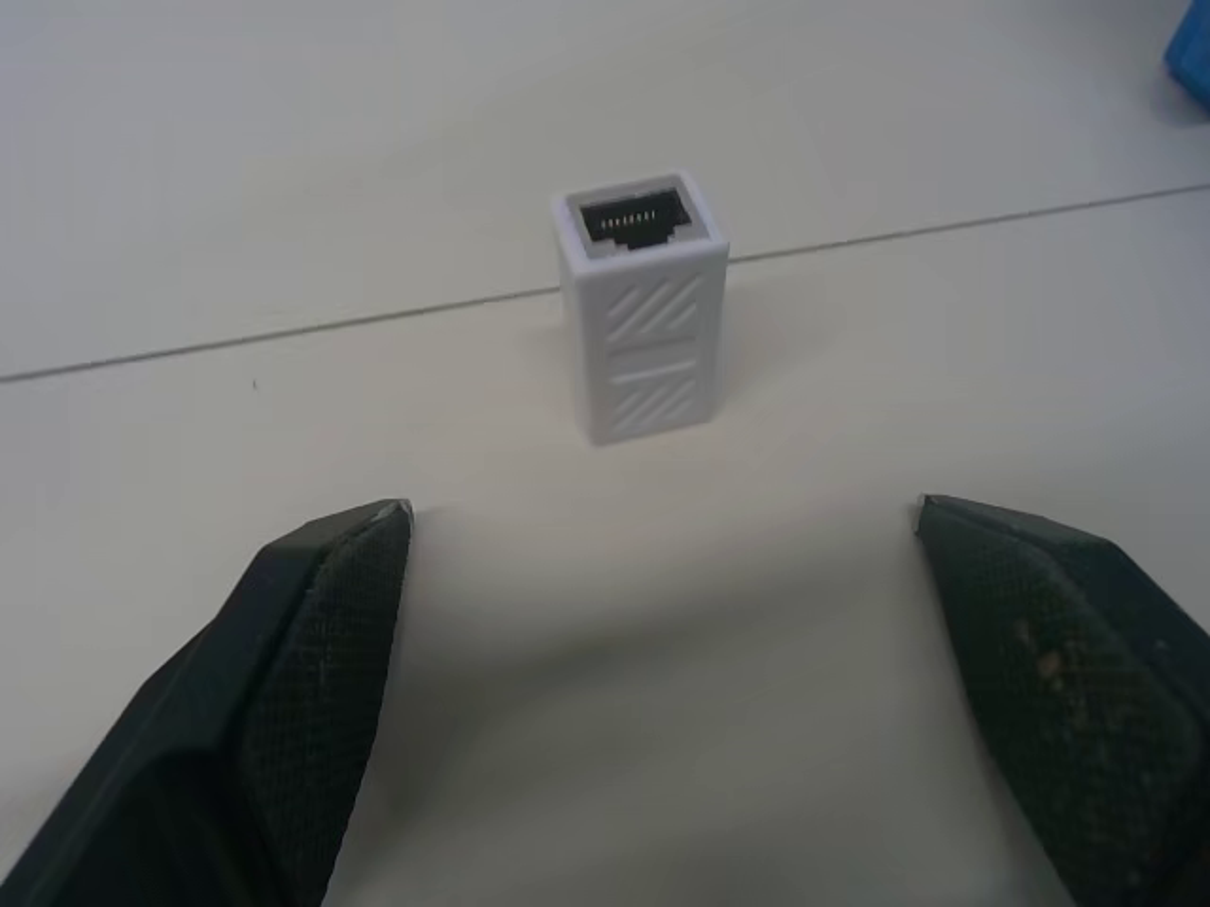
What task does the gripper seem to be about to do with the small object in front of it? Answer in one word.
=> Grasping
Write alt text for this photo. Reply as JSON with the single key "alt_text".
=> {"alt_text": "A small white network coupler standing upright on a pale surface, with two dark gripper fingers in the foreground."}
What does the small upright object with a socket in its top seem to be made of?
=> Its body seems to be made of white plastic.
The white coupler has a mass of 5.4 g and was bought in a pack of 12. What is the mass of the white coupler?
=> The white coupler has a mass of 5.4 g.
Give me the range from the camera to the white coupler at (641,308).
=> 0.100m.
